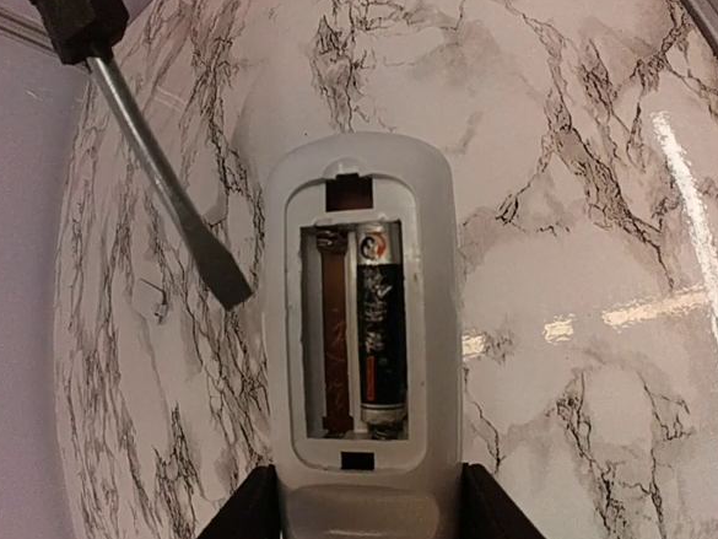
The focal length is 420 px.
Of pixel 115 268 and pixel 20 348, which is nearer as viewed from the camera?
pixel 115 268

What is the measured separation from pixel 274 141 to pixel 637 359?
0.798 ft

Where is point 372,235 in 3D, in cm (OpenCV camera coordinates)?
(0.3, -0.7, 8.6)

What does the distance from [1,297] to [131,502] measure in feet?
1.154

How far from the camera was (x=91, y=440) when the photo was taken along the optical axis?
36.3cm

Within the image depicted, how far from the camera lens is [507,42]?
0.616ft

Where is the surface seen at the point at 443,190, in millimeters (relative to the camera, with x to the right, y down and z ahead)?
(19, -17, 90)

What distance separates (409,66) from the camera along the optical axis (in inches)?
8.58

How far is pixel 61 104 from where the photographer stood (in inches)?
21.52

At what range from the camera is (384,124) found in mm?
220

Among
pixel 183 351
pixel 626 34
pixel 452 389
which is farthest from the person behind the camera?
pixel 183 351

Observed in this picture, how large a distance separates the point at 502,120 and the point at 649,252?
9.2cm

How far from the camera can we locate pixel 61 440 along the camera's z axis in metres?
0.417

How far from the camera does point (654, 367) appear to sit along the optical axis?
134mm

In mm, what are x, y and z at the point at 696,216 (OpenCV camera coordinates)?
(140, -22, 132)

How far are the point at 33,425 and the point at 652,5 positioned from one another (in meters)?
0.743

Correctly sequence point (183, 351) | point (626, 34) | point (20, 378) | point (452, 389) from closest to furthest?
point (452, 389) < point (626, 34) < point (183, 351) < point (20, 378)

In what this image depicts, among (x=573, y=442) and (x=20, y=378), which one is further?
(x=20, y=378)

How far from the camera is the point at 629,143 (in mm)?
151

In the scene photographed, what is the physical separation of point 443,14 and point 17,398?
638mm

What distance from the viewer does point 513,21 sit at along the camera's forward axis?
18.7cm

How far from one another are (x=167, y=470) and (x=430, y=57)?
348mm

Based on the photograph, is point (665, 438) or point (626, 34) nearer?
point (665, 438)
